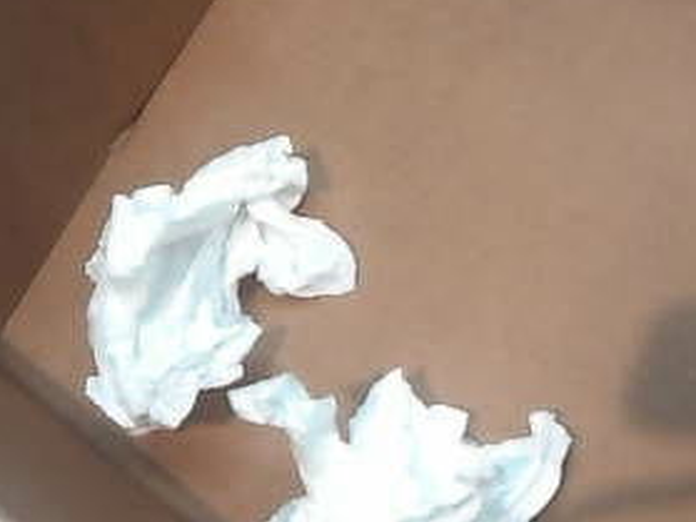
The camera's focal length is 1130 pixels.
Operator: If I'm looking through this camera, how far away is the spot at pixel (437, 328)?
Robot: 0.238 m
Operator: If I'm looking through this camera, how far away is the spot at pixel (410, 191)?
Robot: 0.251 m
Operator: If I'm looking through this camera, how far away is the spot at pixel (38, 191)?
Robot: 0.280 m
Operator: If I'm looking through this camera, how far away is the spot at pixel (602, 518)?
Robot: 0.211 m
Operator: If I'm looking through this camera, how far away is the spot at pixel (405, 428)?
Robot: 0.215 m
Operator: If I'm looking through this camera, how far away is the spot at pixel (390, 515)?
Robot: 0.199 m
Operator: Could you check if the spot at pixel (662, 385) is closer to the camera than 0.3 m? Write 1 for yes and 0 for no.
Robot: 1
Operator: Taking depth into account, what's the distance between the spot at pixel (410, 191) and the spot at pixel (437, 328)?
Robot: 0.033 m
